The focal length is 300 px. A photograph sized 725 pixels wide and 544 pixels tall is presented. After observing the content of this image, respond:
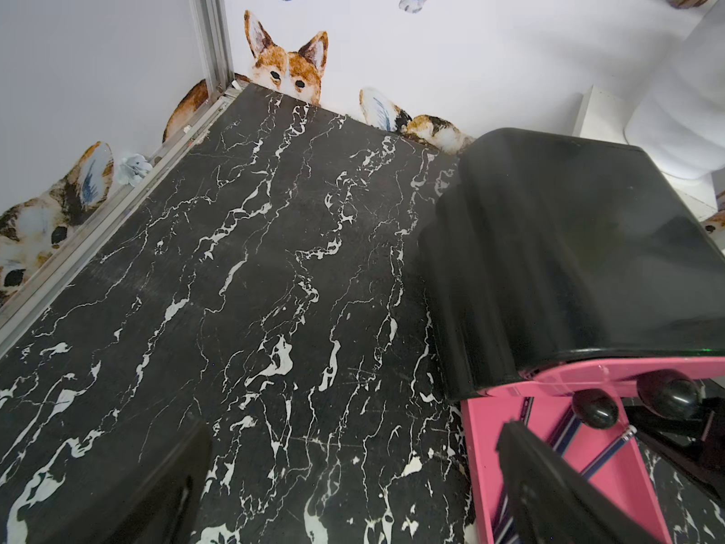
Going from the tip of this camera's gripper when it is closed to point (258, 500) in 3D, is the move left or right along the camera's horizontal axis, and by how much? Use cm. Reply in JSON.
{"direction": "left", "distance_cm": 8.5}

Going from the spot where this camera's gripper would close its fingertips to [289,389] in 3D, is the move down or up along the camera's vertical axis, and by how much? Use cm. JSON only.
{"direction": "down", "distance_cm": 6.0}

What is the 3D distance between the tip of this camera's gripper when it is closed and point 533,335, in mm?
154

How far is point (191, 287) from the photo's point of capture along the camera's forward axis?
1.098 ft

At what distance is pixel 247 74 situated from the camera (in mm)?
563

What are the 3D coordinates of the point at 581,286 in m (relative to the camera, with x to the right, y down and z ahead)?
(0.137, 0.008, 0.194)

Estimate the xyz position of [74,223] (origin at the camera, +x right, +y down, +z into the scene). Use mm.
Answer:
(-371, -59, 381)

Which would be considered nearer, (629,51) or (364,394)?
(364,394)

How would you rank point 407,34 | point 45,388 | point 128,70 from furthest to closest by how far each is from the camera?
point 407,34, point 128,70, point 45,388

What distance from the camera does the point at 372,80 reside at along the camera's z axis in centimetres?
51.5

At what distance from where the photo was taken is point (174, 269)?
34.1 cm

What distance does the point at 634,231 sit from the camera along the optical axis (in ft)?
0.756

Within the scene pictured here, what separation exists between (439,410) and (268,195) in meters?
0.332

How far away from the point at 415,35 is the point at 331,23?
0.434 ft

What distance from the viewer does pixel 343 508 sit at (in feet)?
0.870

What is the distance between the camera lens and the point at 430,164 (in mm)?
520

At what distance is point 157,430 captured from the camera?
0.873 feet

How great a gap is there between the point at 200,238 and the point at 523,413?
0.407 m

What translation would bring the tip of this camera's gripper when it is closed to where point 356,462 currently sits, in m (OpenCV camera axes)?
(-0.004, 0.116, 0.188)

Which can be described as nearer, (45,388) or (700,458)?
(700,458)

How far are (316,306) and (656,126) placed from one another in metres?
0.385

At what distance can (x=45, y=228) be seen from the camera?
34.5 centimetres

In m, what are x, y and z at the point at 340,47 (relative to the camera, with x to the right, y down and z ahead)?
(-0.036, -0.343, 0.489)

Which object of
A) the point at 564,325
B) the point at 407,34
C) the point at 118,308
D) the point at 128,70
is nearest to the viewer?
the point at 564,325

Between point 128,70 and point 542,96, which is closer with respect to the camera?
point 128,70

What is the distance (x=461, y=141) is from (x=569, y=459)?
0.467m

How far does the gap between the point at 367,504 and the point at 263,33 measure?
63.8cm
